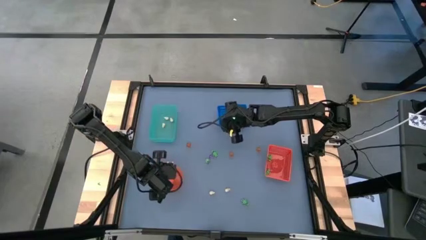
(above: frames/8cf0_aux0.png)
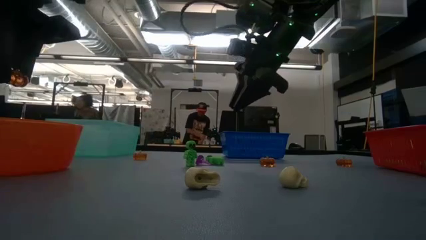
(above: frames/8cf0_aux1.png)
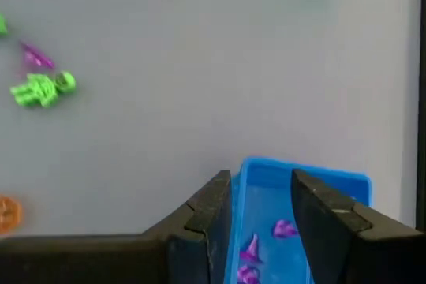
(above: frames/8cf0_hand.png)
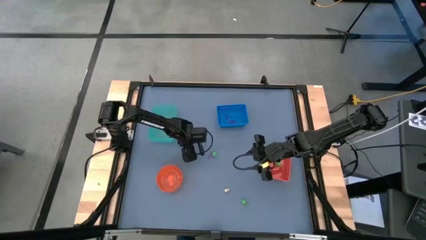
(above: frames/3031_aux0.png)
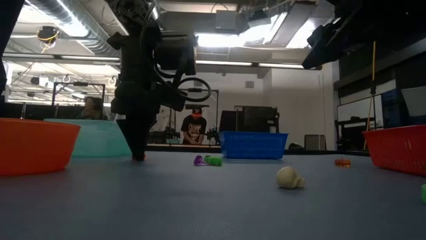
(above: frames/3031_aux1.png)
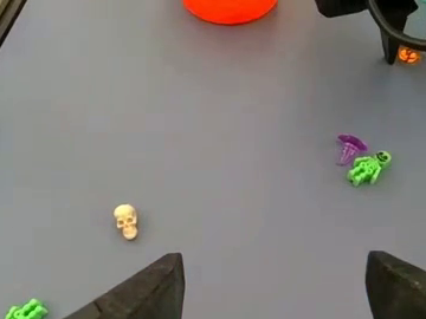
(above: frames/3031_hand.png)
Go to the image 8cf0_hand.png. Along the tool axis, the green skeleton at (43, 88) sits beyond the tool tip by 6.6 cm.
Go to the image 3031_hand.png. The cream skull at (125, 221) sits 25.8 cm from the camera.
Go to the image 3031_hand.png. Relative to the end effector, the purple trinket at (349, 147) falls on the right.
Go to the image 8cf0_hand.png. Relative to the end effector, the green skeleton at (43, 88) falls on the left.
